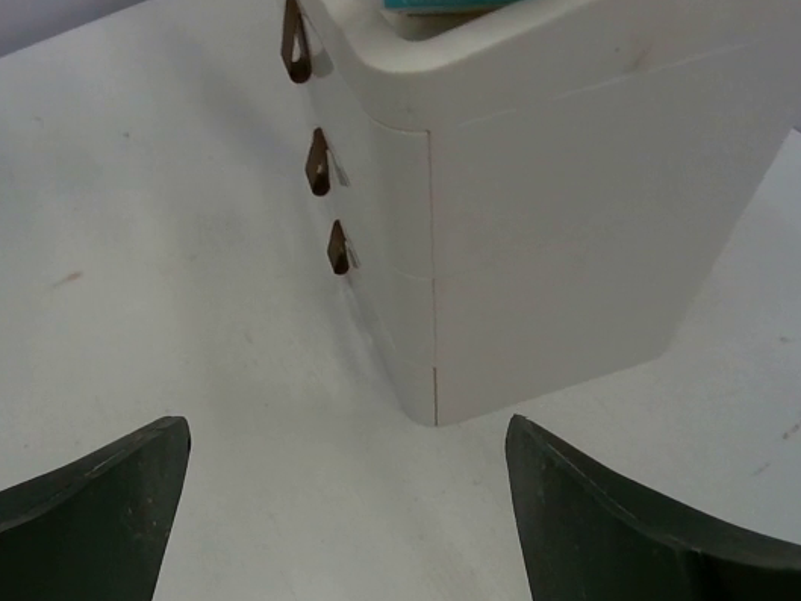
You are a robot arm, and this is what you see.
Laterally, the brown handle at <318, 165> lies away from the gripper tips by 0.03m left.
